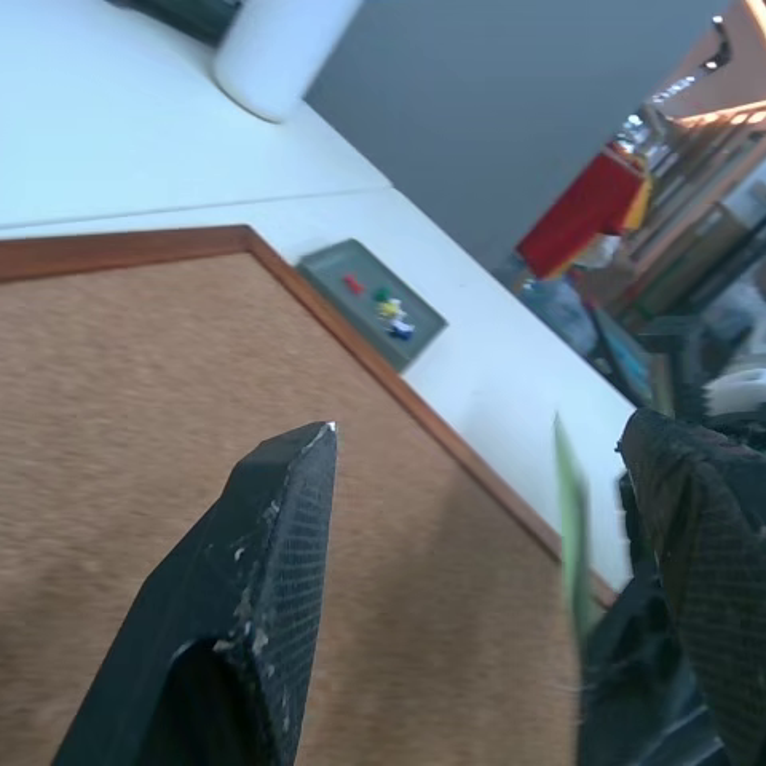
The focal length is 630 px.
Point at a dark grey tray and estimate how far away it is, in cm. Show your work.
Location: (326, 267)
Edges: (325, 249), (423, 347)
Apparent size = √((423 - 325)² + (347 - 249)²) = 139 px
True size ≈ 8.8 cm
Distance from the camera = focal length · true size / apparent size = 630 · 8.8 / 139 = 39.9 cm
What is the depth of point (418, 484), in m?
0.278
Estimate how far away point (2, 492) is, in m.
0.156
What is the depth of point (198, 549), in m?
0.067
